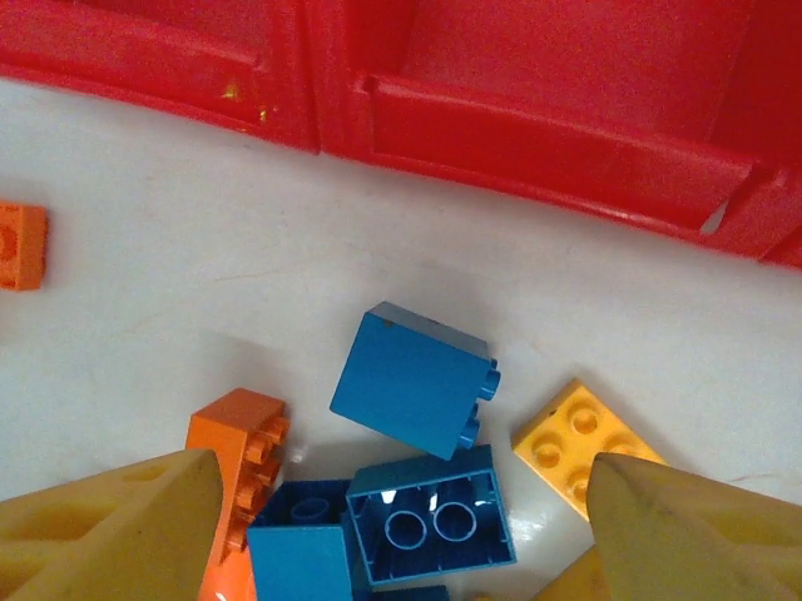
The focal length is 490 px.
For the yellow plate at 583,443 to reach the location of the hollow-side-up blue brick at 432,527, what distances along the camera's left/right, up/down and forward/back are needed?
=> 4.8 cm left, 2.9 cm down and 0.5 cm forward
With a reach of 10 cm from the fingertips, would the gripper be unable to touch the orange brick at 239,465 without moving the arm? Answer yes or no.
=> No
